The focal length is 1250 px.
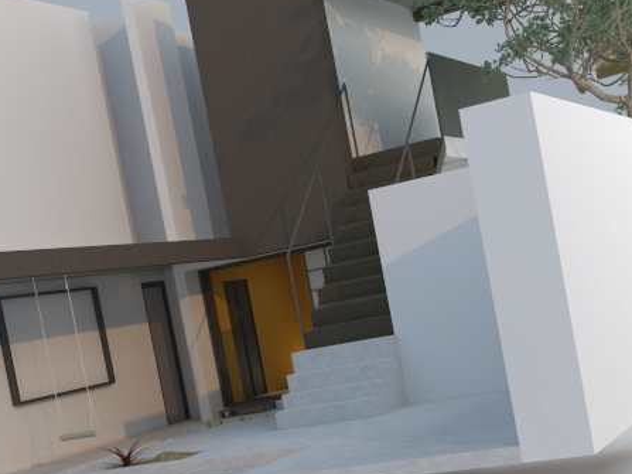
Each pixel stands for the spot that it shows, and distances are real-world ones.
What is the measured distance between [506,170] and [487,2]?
6.57 metres

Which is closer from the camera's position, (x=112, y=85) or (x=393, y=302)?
(x=393, y=302)

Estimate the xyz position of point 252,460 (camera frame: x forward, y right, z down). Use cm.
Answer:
(1091, -56, 197)

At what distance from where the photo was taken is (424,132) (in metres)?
18.2

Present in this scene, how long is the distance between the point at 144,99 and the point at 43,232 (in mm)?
2499

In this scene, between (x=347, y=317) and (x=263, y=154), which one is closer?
(x=347, y=317)

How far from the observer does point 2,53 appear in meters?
15.7

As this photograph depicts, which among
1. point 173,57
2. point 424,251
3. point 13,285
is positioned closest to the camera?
point 424,251

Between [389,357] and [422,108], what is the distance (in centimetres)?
639

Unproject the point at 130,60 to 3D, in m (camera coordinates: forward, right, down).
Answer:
(18.05, -2.63, -2.49)

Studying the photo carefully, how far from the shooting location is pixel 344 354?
13.0 meters

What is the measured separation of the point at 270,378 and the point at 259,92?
4607mm

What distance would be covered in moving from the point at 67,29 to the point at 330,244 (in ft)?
15.0

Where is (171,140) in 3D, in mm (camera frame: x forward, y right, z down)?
(17245, -1969, -1299)

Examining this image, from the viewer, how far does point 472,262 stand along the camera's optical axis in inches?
492

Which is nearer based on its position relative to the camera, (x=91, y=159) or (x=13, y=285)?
(x=13, y=285)

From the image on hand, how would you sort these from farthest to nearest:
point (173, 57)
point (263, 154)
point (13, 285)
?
point (173, 57)
point (263, 154)
point (13, 285)

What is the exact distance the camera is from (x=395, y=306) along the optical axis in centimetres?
1288

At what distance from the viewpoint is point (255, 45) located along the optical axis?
15.9 metres

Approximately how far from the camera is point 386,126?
16.9m

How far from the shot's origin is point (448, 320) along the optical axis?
1263cm

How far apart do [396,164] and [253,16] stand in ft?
8.75

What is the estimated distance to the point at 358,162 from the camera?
1562 cm
